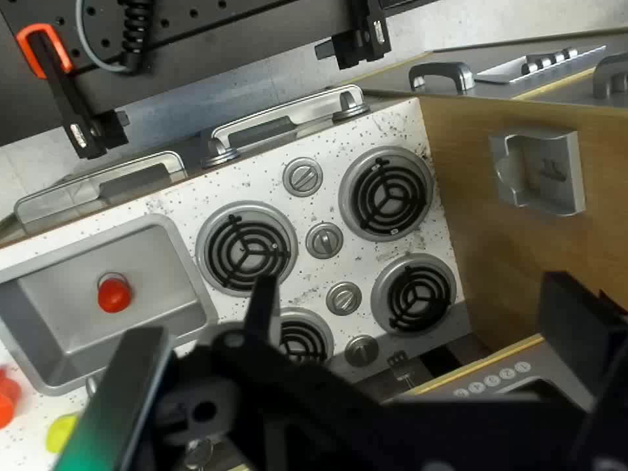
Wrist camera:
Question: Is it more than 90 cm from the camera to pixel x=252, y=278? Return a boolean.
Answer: false

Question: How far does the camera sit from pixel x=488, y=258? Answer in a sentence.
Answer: The depth of pixel x=488, y=258 is 25.7 in.

